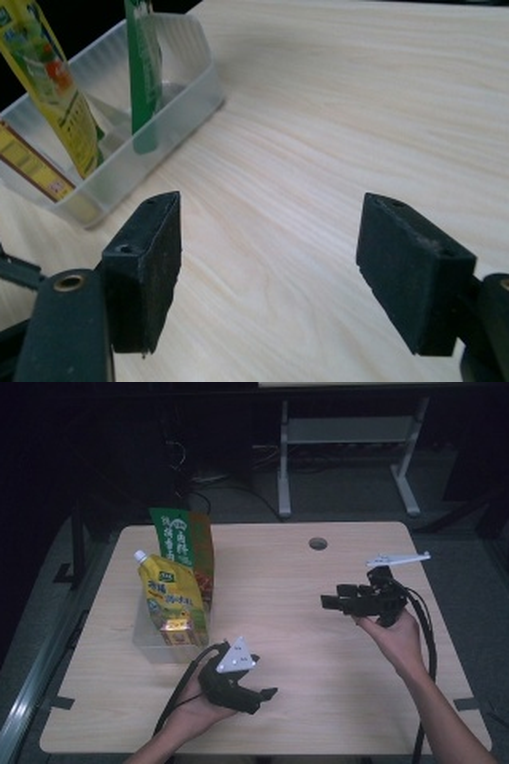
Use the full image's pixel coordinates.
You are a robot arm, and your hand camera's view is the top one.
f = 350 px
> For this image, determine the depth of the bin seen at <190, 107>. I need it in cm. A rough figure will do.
about 35 cm
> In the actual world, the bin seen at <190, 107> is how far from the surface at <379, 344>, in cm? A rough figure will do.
about 27 cm
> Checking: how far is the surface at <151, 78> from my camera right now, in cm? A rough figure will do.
about 32 cm
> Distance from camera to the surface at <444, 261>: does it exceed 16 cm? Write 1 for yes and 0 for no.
0
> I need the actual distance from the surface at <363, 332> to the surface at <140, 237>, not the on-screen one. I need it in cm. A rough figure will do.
about 17 cm
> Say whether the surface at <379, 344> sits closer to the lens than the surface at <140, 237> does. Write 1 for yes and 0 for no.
0
